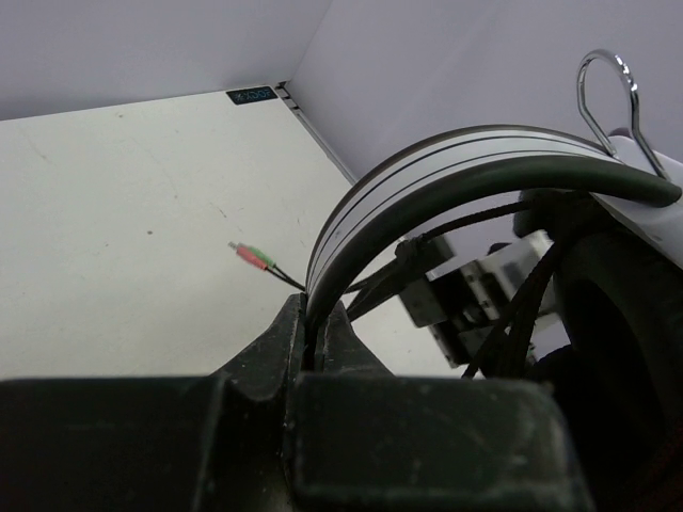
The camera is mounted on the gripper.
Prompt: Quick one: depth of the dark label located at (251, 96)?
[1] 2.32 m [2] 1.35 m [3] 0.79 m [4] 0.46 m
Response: 3

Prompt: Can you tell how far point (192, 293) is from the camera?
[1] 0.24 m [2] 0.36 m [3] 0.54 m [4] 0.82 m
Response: 3

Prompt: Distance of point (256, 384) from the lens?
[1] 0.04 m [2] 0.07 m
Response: 2

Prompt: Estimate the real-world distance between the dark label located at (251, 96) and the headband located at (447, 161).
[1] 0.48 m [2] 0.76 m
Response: 2

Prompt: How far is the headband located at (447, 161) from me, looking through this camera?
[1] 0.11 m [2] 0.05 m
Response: 1

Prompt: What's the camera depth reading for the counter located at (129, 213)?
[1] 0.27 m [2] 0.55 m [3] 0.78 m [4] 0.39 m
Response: 2

